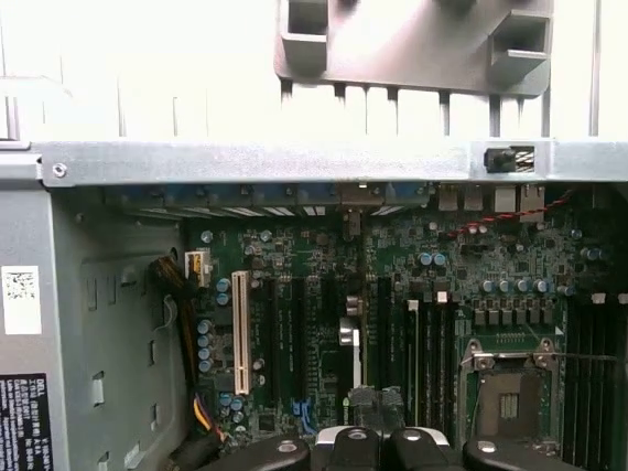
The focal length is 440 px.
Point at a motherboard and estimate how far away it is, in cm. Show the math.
Location: (434, 303)
Opposite edges: (197, 315), (568, 322)
Span in the image = sqrt((568 - 197)**2 + (322 - 315)**2) = 371 px
True span ~ 27.4 cm
Distance = focal length * true span / span in the image = 440 * 27.4 / 371 = 32.5 cm
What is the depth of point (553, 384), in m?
0.328
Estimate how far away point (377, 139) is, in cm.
16.1
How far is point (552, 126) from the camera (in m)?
0.334
